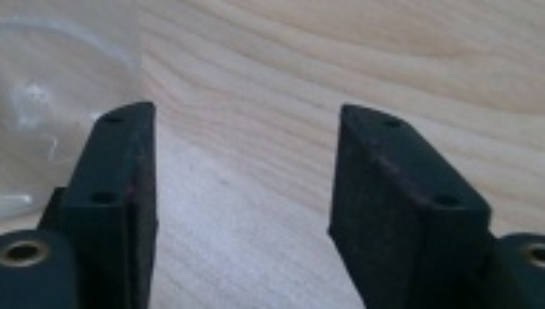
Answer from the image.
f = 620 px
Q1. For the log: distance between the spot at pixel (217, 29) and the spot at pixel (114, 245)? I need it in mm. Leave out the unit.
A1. 135

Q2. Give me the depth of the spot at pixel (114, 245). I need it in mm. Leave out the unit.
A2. 73

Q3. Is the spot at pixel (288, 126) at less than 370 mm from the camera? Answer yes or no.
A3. yes

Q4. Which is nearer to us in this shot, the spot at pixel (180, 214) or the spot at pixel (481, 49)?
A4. spot at pixel (180, 214)

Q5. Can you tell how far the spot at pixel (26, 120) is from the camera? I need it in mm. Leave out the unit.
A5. 128

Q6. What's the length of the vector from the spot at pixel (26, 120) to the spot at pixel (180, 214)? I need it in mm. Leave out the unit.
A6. 45

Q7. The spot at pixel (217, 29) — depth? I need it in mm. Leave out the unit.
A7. 197

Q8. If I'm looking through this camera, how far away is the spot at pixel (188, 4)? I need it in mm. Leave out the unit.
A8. 204

